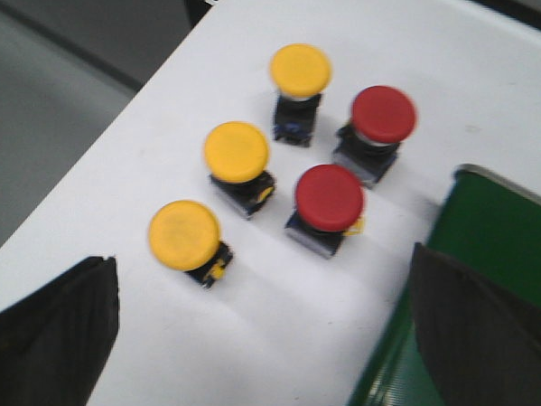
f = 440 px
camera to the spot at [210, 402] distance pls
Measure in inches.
Approx. 10.8 inches

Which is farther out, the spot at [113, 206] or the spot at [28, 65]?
The spot at [28, 65]

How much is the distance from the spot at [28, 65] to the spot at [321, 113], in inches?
Approx. 48.8 inches

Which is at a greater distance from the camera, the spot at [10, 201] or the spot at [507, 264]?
The spot at [10, 201]

